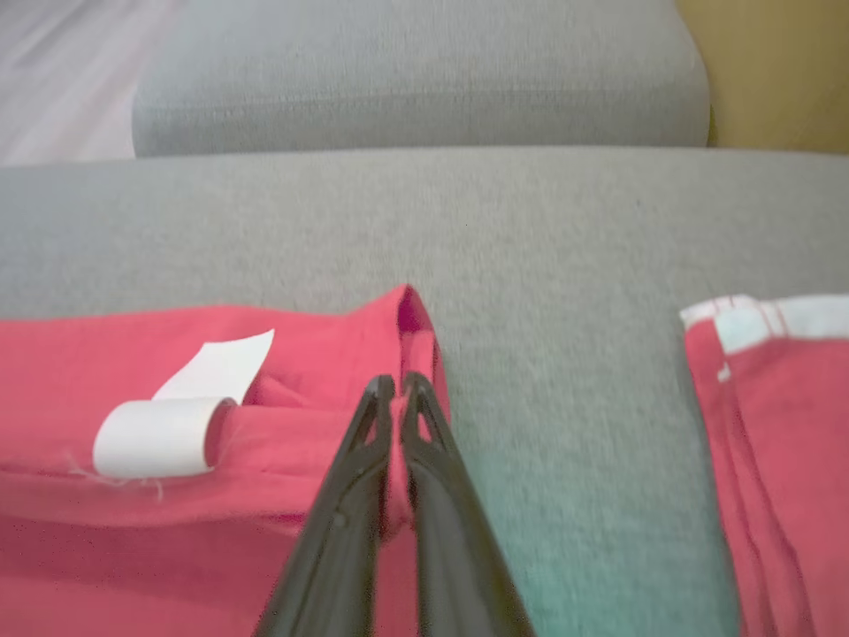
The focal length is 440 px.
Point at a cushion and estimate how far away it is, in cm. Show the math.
Location: (279, 73)
Endpoints: (142, 78), (702, 67)
Size in pixels = sqrt((702 - 142)**2 + (78 - 67)**2) = 560 px
Physical size ~ 50.7 cm
Depth = focal length * physical size / size in pixels = 440 * 50.7 / 560 = 39.8 cm
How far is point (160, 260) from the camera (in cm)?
21.5
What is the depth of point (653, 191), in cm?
22.4
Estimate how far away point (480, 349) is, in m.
0.169
